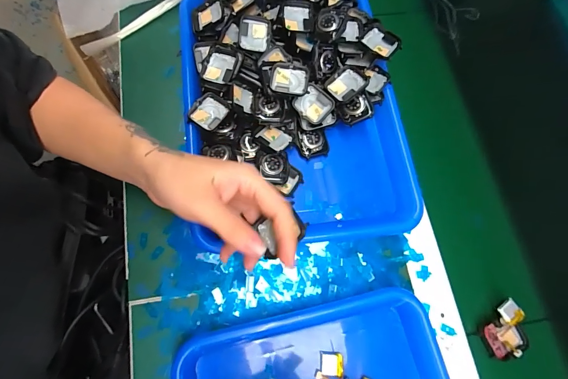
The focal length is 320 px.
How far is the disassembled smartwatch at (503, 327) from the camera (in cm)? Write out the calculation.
Edge pixels: (505, 299), (505, 359)
True size ≈ 6.2 cm
Size in the image = 359 - 299 = 60 px
Distance from the camera = focal length * true size / size in the image = 320 * 6.2 / 60 = 33.1 cm
